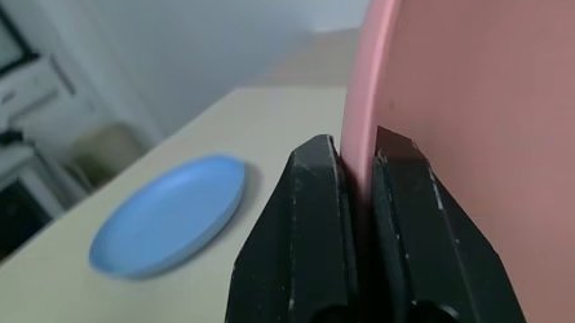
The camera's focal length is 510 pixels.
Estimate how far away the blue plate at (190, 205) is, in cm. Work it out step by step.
True size: about 18.9 cm
Opposite edges: (96, 268), (245, 169)
Size in pixels = sqrt((245 - 96)^2 + (268 - 169)^2) = 179 px
Distance = focal length * true size / size in pixels = 510 * 18.9 / 179 = 53.8 cm
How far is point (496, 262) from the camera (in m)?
0.065
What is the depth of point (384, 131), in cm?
8.4
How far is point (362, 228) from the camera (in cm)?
7.6
